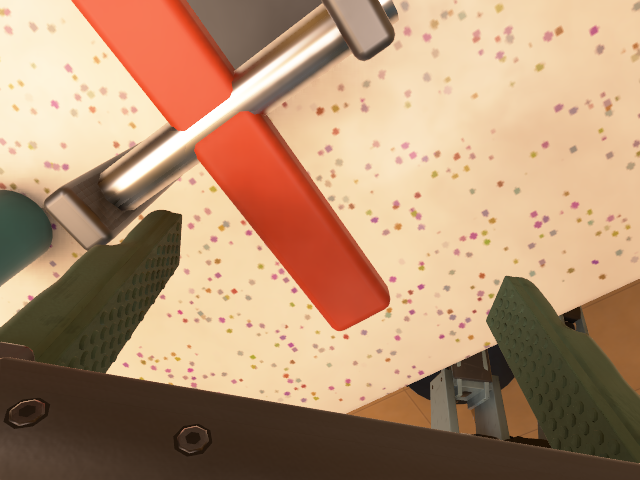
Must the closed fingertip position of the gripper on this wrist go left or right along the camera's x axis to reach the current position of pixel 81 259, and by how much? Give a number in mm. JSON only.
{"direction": "left", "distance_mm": 67}

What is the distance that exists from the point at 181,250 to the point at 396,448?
36.7 centimetres

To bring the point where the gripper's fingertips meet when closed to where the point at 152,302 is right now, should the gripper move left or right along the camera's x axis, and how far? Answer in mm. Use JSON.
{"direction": "left", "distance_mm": 56}

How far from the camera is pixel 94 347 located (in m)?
0.10

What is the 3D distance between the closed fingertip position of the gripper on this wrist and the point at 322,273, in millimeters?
8

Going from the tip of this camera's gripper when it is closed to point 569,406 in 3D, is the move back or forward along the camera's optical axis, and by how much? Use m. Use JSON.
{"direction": "back", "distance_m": 0.046}

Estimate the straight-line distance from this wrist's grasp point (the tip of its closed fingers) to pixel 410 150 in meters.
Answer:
0.23

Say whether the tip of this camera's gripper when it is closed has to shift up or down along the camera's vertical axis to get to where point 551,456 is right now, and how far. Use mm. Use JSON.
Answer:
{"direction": "down", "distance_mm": 22}

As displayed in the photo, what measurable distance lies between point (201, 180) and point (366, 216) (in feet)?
0.47

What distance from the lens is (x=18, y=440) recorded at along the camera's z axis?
0.05 meters

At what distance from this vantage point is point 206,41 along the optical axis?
0.417 ft

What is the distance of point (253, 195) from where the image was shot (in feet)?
0.47

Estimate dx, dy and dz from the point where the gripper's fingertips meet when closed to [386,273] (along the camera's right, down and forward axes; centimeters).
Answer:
(5.4, 2.1, 25.1)

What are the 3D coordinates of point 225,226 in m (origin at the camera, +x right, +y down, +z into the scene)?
(-0.084, -0.012, 0.388)

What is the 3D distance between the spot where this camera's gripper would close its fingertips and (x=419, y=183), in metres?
0.23

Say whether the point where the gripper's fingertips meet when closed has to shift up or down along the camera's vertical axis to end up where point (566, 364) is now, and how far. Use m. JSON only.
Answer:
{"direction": "down", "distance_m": 0.021}

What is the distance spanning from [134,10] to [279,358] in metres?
0.38

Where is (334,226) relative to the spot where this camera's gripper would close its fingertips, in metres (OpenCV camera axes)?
(-0.002, -0.015, -0.002)

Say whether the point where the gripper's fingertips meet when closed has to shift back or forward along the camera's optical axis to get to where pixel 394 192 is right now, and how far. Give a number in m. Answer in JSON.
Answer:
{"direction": "forward", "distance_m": 0.217}

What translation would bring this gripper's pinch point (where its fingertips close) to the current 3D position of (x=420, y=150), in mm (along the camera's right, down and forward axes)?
(74, -83, 201)
